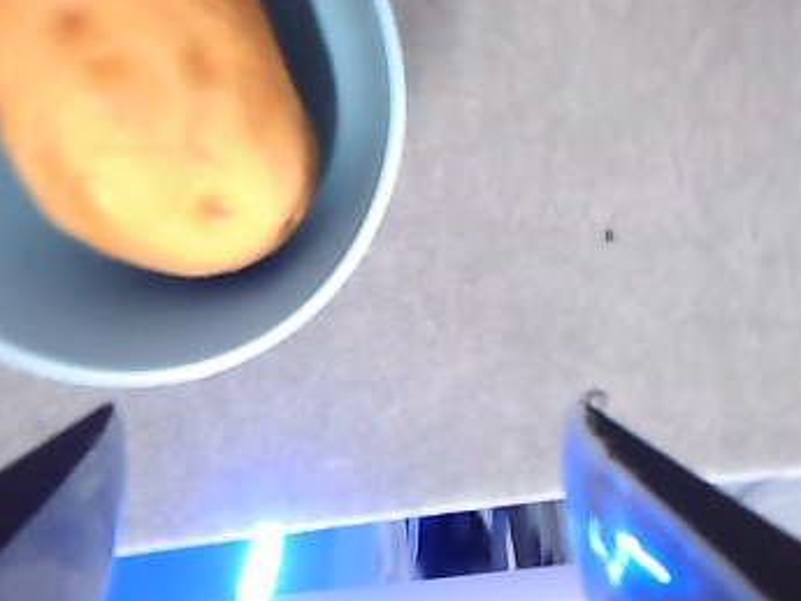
Q1. Right or left: which way to slide the gripper toward the potato seen at (152,121)? Reply in plain English.
A1. Left!

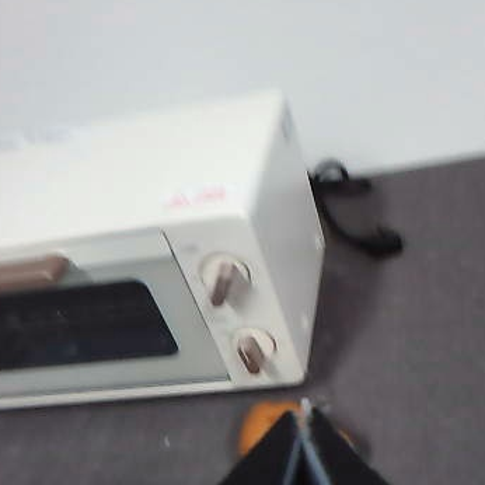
Q2. Right or left: which way to slide the gripper toward the cream TOSHIBA oven seen at (122,257)? Reply in plain English.
A2. Left!

